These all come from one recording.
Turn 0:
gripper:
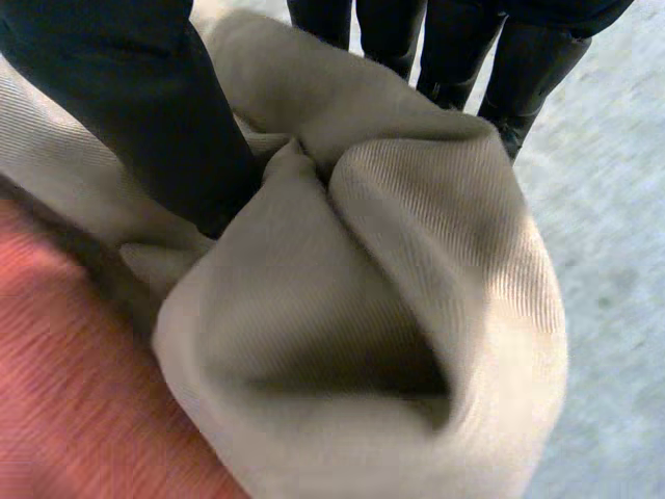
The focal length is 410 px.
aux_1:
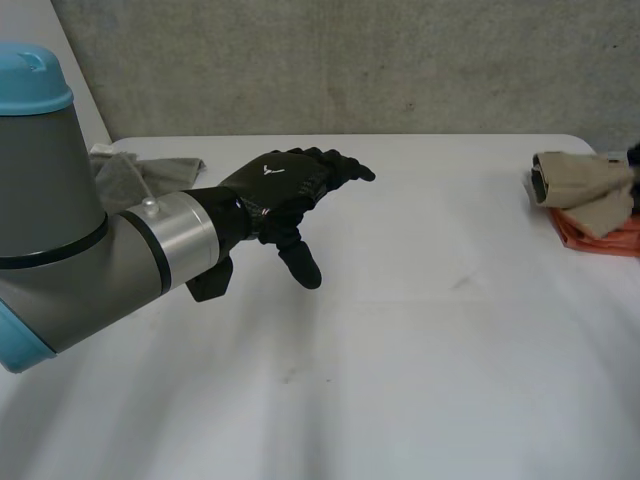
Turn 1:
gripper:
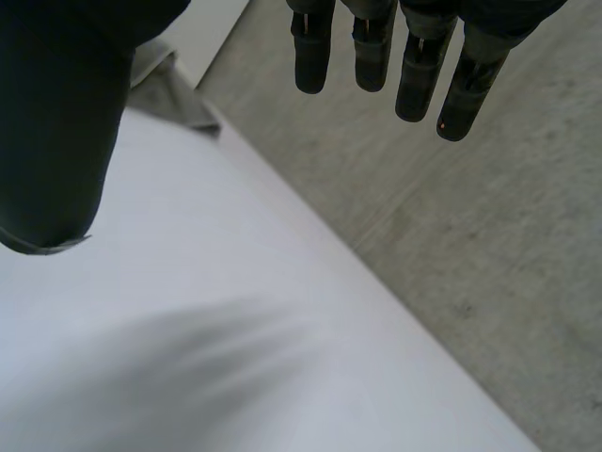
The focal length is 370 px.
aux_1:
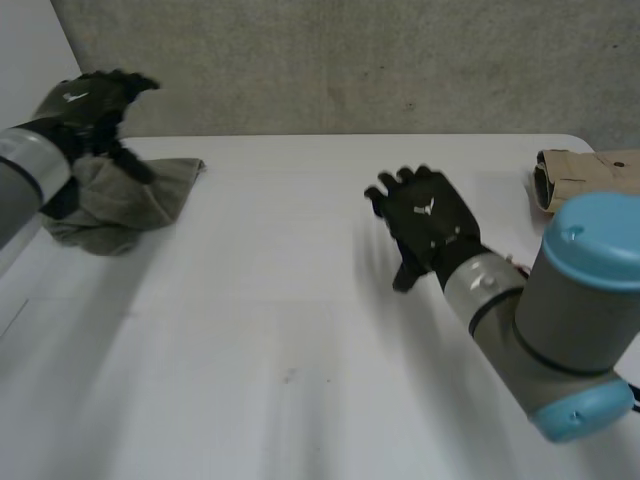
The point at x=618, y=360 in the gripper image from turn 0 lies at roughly 0.433 meters from the camera.
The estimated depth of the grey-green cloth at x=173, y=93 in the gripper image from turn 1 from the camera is 0.617 meters.
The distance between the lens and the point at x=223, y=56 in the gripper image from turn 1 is 0.897 meters.
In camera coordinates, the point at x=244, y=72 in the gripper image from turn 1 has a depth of 0.863 meters.
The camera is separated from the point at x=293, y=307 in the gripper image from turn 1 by 0.398 meters.
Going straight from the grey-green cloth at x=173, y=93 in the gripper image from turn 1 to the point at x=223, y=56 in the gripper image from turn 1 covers 0.340 meters.
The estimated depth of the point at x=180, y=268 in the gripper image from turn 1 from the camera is 0.324 meters.
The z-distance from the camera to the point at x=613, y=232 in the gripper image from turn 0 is 0.440 meters.
